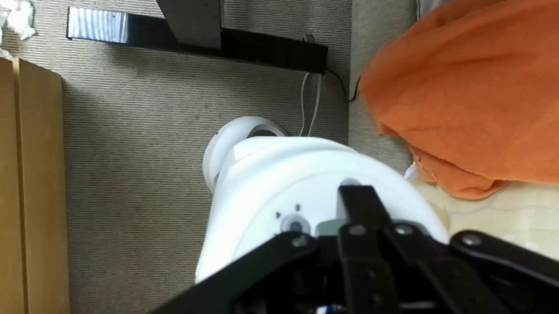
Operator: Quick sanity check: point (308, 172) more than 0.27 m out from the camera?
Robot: nope
